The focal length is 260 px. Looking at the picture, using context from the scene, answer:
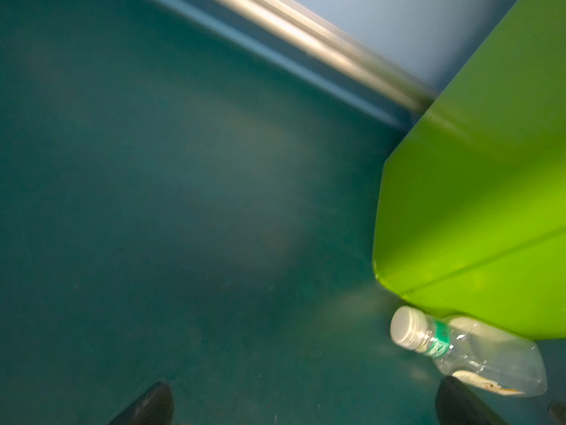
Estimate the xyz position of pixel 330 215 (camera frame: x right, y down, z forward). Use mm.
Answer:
(60, 5, 321)

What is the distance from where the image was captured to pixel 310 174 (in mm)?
340

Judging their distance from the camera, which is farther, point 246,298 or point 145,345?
point 246,298

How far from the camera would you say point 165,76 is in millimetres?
331

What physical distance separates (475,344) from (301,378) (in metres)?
0.175

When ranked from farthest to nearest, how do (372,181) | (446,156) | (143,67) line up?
(372,181) > (143,67) > (446,156)

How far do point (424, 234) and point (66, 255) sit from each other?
0.306 meters

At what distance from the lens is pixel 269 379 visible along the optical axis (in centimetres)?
21.9

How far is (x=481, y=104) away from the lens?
0.224 meters

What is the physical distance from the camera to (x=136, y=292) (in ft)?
0.721

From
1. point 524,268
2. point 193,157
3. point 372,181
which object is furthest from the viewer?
point 372,181

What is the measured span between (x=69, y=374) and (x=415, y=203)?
0.323 m

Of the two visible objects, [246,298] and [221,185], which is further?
[221,185]

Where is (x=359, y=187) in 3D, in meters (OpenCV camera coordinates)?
(0.108, -0.032, 0.360)

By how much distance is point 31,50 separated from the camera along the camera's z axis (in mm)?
290

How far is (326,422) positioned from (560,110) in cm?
27.8

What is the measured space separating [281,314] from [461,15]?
1.356 feet

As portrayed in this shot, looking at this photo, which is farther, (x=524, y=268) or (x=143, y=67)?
(x=143, y=67)

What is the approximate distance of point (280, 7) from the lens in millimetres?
337

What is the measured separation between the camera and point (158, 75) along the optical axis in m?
0.329

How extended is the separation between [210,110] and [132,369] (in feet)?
0.856

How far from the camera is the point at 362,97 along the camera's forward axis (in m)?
0.428

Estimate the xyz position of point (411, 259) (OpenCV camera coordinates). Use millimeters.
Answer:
(133, 46, 257)
